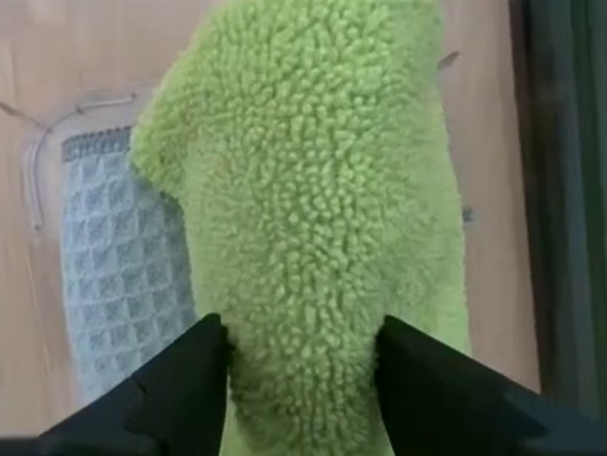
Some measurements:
(1) How much do I need to move up or down, in my own frame, to center the gripper on the grey cloth at x=121, y=237, in cm? Just the number. Count up as positive.
Solution: +1.1
(2) Where along the depth axis is the grey cloth at x=121, y=237, counting from the camera, in cm? Just the number.
Solution: 14.8
(3) I need to line up with the grey cloth at x=121, y=237. How far sideways, in cm? Just the number. Count right as positive.
Solution: -4.7
